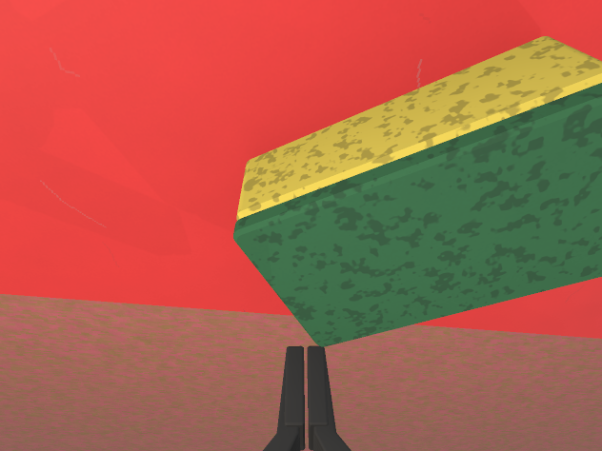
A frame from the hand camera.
The point at (x=183, y=123) sits 10 cm from the camera.
Seen from the camera, the sponge at pixel (x=436, y=198) lies at a depth of 8 cm.
Judging by eye, the point at (x=569, y=244) is 9 cm from the camera.
